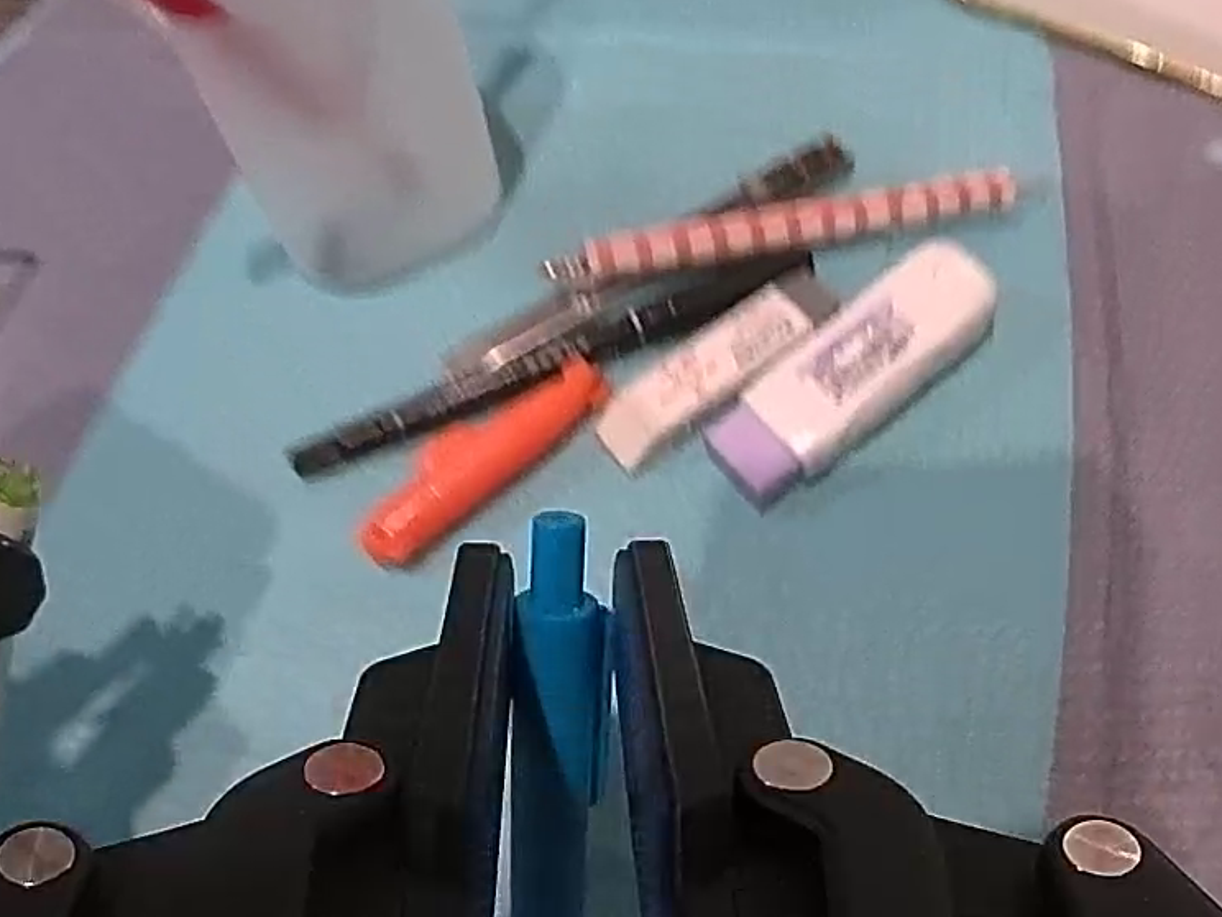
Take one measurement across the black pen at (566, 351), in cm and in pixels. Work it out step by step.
Physical span ≈ 13.9 cm
Edges: (287, 459), (810, 258)
Apparent span = √((810 − 287)² + (459 − 258)²) = 560 px
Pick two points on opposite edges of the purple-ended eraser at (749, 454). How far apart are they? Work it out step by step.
Physical span ≈ 2.2 cm
Edges: (716, 421), (786, 491)
Apparent span = √((786 − 716)² + (491 − 421)²) = 99 px
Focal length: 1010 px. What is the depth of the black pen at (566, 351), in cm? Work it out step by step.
Distance = focal length × physical span ÷ apparent span = 1010 × 13.9 ÷ 560 = 25.1 cm
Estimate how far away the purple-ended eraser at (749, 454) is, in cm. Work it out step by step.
Distance = focal length × physical span ÷ apparent span = 1010 × 2.2 ÷ 99 = 22.4 cm
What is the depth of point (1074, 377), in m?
0.23
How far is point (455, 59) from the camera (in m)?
0.25
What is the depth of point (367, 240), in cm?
26.5
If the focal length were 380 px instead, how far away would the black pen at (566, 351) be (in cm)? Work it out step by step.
Distance = focal length × physical span ÷ apparent span = 380 × 13.9 ÷ 560 = 9.4 cm
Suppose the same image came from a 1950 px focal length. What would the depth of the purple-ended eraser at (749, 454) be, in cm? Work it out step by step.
Distance = focal length × physical span ÷ apparent span = 1950 × 2.2 ÷ 99 = 43.3 cm
